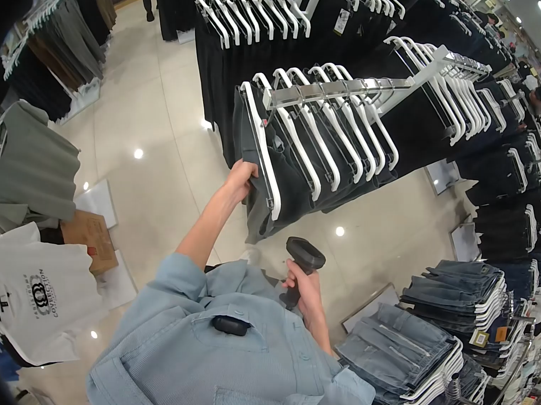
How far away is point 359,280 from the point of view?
1.63 m

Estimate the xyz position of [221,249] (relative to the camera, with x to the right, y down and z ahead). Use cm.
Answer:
(-36.2, 33.6, 155.3)

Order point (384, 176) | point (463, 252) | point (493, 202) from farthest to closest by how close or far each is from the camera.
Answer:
point (463, 252), point (493, 202), point (384, 176)

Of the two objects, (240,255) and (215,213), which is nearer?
(215,213)

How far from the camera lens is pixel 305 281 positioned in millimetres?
445

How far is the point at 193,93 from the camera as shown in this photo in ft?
5.43

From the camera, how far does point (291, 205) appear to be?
583 mm

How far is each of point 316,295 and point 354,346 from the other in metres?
0.82

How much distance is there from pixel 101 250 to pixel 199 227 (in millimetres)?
1252

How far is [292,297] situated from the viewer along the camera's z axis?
483 millimetres

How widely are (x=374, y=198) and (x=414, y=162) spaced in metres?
1.40

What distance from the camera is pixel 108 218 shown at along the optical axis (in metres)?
1.42

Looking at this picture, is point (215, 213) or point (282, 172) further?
point (282, 172)

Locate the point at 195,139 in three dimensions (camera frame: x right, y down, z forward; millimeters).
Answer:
(-609, -511, 1657)

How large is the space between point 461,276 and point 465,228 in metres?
1.67

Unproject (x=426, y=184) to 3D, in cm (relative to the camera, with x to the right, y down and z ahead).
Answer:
(173.0, -22.1, 199.9)

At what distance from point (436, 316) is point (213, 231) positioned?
3.827ft

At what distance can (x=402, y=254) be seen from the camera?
177.2 cm

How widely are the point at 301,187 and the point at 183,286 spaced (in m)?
0.37

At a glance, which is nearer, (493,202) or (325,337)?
(325,337)

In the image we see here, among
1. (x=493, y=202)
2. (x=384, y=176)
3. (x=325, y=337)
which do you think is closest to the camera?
(x=325, y=337)

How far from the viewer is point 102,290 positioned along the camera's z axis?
126.6 centimetres

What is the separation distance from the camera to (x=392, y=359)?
0.68 meters
